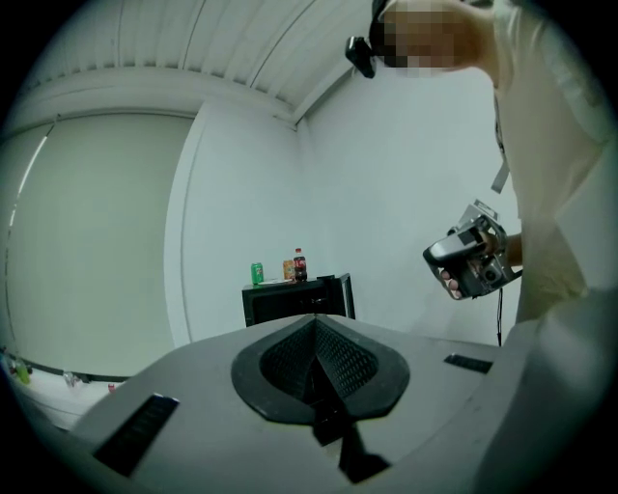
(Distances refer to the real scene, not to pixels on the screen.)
distance between the spot at x=387, y=268 and the spot at x=446, y=222: 412 millimeters
distance between the spot at x=377, y=141 and the spot at x=236, y=181: 1024 millimeters
distance between the spot at x=339, y=253 and the spot at x=279, y=213: 539 millimeters
the spot at x=252, y=143 depth from viewpoint: 1030 millimeters
the spot at x=279, y=213 depth (from camera): 1079 millimeters
the spot at x=387, y=268 vs the spot at x=446, y=222 closest: the spot at x=446, y=222
